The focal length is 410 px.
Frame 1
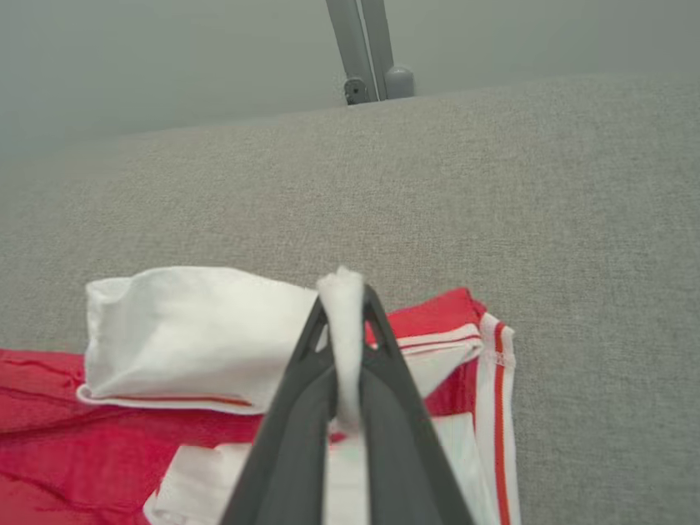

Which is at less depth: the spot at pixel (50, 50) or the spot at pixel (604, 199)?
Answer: The spot at pixel (604, 199).
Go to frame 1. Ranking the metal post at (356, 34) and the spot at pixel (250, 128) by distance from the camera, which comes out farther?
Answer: The metal post at (356, 34).
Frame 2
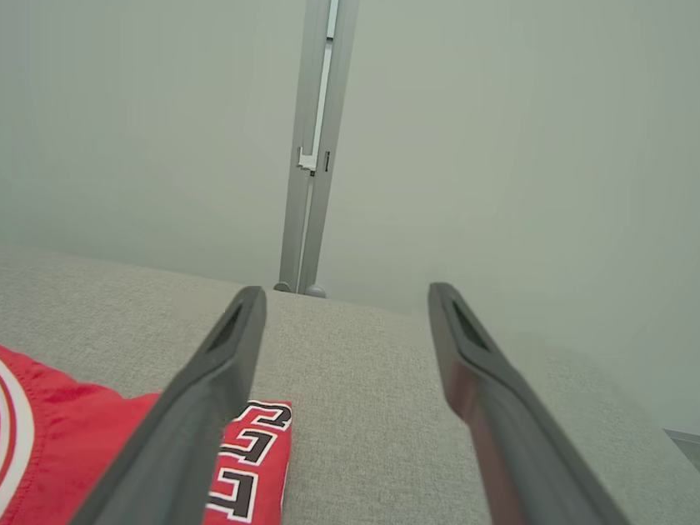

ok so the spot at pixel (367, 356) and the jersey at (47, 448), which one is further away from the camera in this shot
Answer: The spot at pixel (367, 356).
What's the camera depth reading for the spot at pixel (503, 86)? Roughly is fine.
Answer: 66 cm.
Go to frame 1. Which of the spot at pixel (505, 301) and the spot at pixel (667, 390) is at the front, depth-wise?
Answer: The spot at pixel (667, 390).
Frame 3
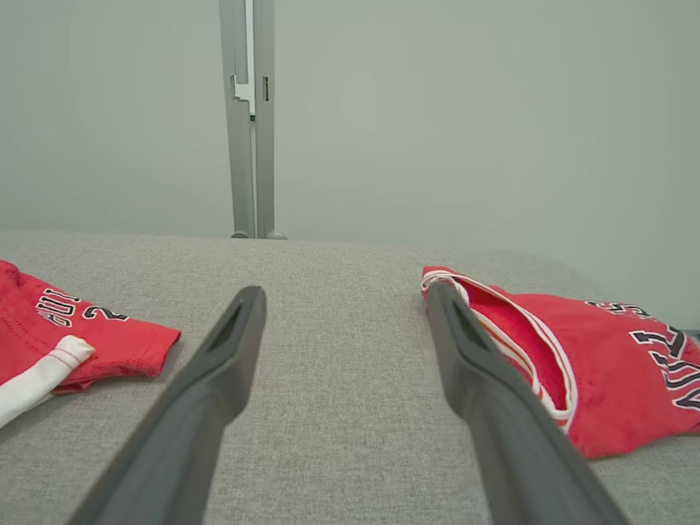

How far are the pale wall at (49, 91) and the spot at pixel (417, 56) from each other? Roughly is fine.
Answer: 58 cm.
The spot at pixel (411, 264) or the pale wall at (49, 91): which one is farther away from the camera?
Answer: The pale wall at (49, 91).
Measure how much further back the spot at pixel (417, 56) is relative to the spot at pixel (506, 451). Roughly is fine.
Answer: 56 cm.
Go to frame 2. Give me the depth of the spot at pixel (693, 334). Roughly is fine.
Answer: 77 cm.
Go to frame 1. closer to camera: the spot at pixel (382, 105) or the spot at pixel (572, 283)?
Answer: The spot at pixel (572, 283).
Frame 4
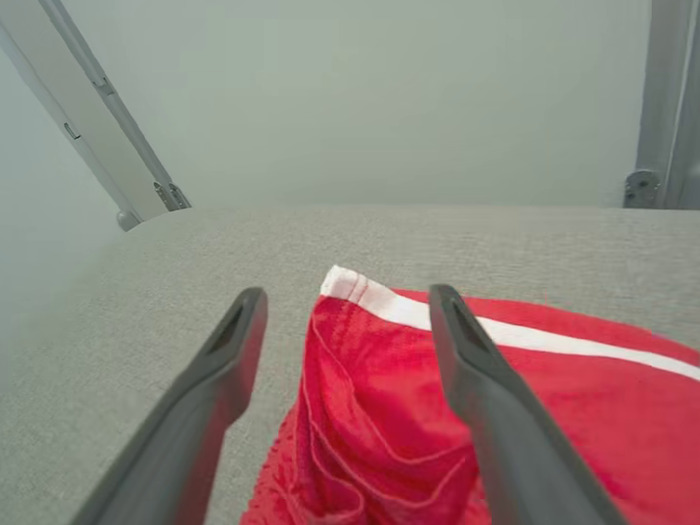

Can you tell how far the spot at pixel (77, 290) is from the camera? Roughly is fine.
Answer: 43 cm.
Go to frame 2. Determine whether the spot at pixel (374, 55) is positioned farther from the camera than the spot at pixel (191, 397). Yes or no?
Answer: Yes.
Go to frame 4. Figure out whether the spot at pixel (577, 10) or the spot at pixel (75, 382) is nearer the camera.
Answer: The spot at pixel (75, 382).
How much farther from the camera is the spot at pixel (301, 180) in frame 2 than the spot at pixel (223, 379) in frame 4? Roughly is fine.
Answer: 66 cm.
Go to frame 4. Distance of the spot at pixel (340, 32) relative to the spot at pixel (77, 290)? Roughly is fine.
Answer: 47 cm.
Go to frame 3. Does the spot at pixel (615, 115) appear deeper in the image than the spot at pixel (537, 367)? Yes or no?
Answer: Yes.
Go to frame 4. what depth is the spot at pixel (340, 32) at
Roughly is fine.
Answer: 57 cm.
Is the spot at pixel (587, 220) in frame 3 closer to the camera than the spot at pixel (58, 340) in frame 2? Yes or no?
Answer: No.
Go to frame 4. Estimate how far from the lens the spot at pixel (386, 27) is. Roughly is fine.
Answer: 53 cm.
